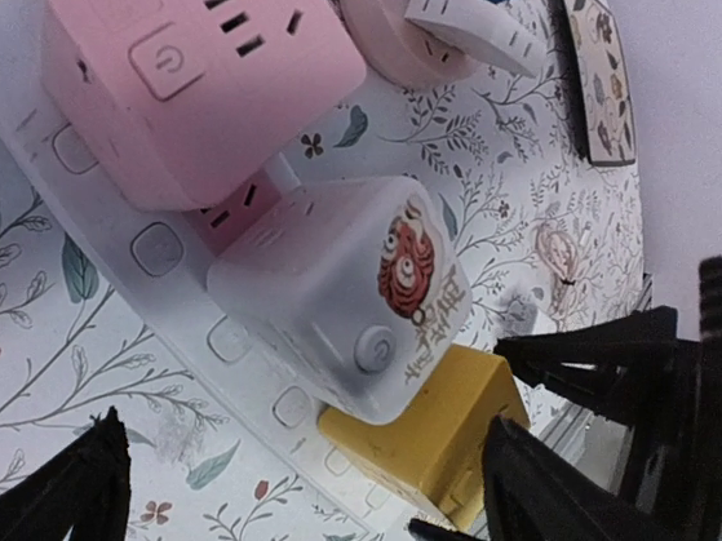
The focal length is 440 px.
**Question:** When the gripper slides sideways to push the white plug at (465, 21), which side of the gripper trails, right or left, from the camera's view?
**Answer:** left

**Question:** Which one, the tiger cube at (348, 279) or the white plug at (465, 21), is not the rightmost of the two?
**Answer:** the tiger cube

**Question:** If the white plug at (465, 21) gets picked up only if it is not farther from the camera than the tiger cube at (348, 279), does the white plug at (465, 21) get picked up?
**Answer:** no

